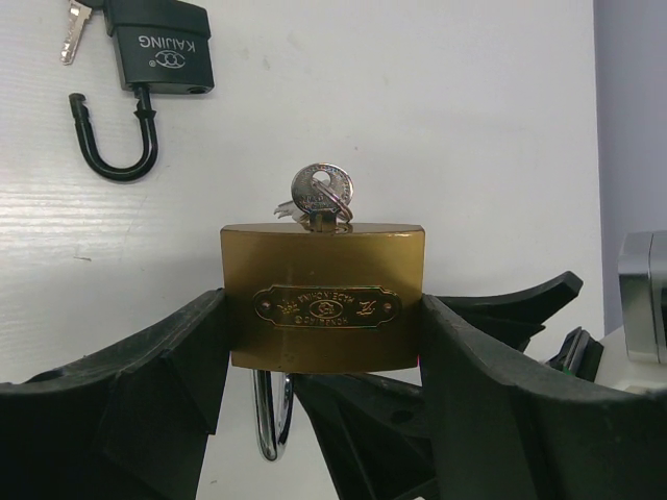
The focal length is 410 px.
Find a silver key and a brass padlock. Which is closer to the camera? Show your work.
Silver key: at (73, 39), depth ≈ 23.1 cm
Brass padlock: at (323, 291), depth ≈ 13.0 cm
Compare the depths: 13.0 < 23.1
Closer: brass padlock
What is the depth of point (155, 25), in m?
0.229
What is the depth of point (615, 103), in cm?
58.0
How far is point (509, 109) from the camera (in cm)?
44.1
